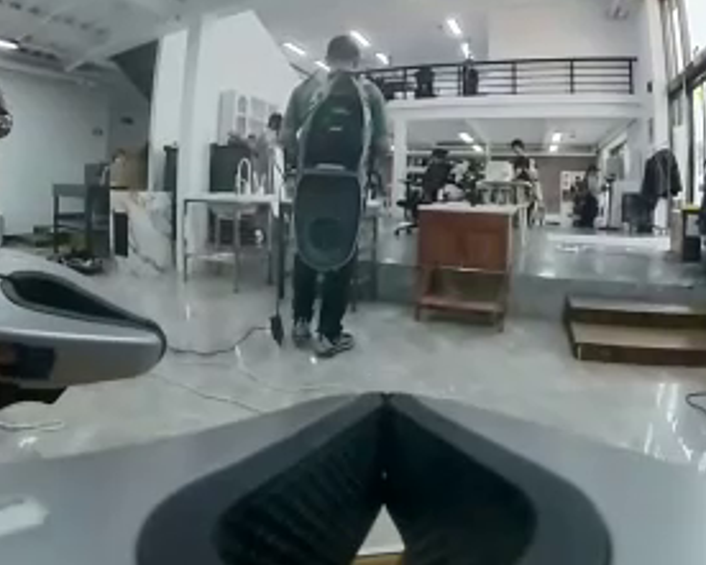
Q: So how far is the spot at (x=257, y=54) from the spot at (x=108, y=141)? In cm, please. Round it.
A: 303 centimetres
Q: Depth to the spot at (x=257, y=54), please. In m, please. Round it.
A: 4.84 metres
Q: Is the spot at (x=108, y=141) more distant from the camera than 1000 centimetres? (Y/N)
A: N
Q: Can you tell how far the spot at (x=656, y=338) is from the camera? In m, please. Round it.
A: 1.72 metres
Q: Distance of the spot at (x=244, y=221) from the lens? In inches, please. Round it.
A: 145 inches
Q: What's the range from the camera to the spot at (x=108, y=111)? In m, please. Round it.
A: 5.52 metres
